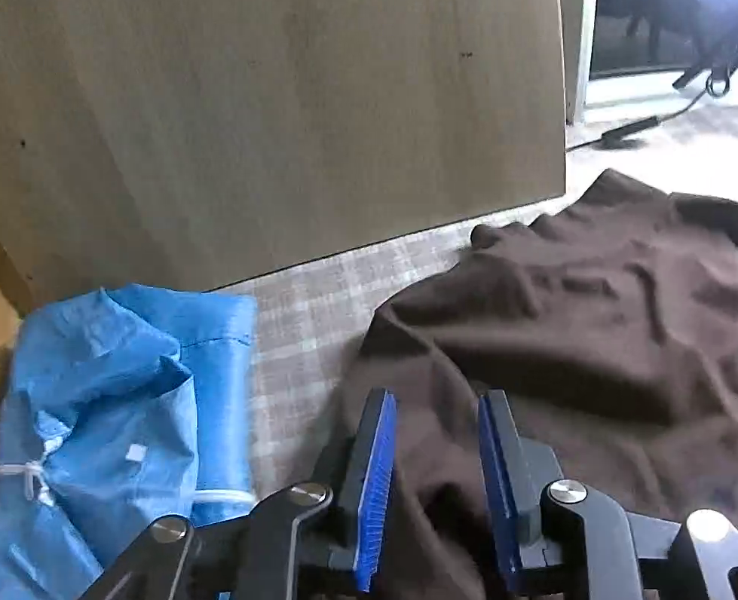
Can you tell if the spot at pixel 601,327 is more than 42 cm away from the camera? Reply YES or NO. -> NO
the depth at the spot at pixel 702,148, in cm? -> 35.9
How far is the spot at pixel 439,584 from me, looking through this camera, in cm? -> 21.0
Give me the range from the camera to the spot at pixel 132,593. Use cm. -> 6.0
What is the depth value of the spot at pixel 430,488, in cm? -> 24.3
